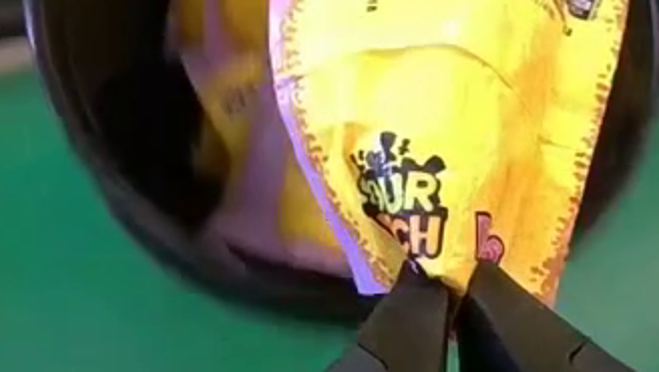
### what is distance between the yellow packet seen at (441, 93) and the point at (332, 141)
(in millimetres) No need to be exact.
19 mm

### What distance is the yellow packet seen at (441, 93) from the camera at in millimetres? No need to be exact.
102 mm

### For this image, determine the depth of the point at (535, 352). (in millimetres) No need to be exact.
70 mm

### What is the distance between the camera and the point at (332, 141) in millimetres? No need to be exact.
106 mm

### When you look at this photo, can you tell me which of the two, the point at (623, 224) or the point at (314, 7), is positioned farther away from the camera that took it?
the point at (623, 224)

### Could you estimate how much farther the point at (19, 95) is from the camera than the point at (489, 228) in millimetres? No need to be exact.
153 mm

### Work out how far the point at (19, 95) is from the point at (489, 228). (in millimetres) No need to be exact.
212 mm

### Is the separation between the point at (99, 366) and the camera under 190 mm? (Y/N)
N

